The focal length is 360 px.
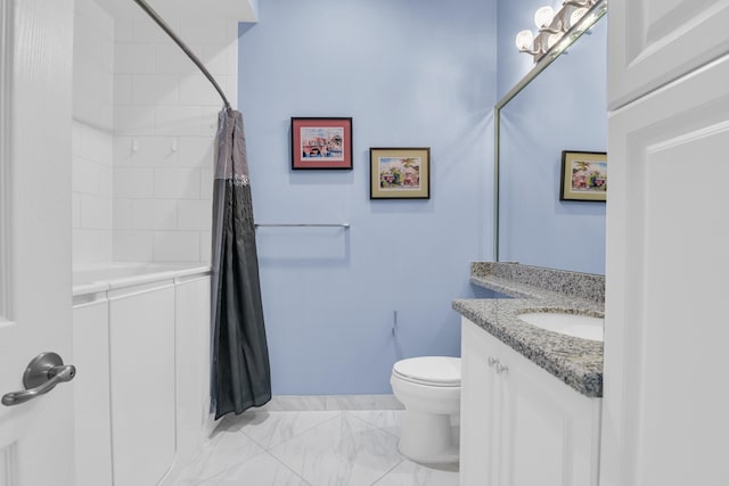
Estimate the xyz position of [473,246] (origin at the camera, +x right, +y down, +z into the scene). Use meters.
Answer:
(0.67, 0.02, 2.20)

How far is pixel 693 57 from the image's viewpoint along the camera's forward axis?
1.41 feet

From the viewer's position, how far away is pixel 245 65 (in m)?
2.12

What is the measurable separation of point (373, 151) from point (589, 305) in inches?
54.4

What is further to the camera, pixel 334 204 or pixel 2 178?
pixel 334 204

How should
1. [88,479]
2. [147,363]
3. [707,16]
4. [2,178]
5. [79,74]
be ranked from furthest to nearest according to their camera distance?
[79,74] → [147,363] → [88,479] → [2,178] → [707,16]

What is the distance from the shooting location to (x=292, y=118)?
6.97 ft

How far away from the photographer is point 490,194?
86.2 inches

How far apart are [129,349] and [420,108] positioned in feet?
6.20

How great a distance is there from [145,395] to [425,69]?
2.13 m

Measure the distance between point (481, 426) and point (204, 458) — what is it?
1.32 metres

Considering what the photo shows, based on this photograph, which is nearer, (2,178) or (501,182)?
(2,178)

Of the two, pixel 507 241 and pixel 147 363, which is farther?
pixel 507 241

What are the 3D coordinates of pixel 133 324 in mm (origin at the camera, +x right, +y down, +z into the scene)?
(-732, 260, 1136)

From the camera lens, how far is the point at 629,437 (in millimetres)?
512

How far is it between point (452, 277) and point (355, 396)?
36.6 inches

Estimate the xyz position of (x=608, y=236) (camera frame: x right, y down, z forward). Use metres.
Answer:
(0.39, -0.01, 0.57)

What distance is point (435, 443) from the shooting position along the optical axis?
5.41 ft

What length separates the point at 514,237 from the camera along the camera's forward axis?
1.97 metres

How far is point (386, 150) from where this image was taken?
7.04 feet

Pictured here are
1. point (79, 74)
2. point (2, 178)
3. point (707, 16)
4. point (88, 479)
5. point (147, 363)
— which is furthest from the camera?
point (79, 74)

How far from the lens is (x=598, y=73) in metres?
1.30

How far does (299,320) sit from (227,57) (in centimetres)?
161
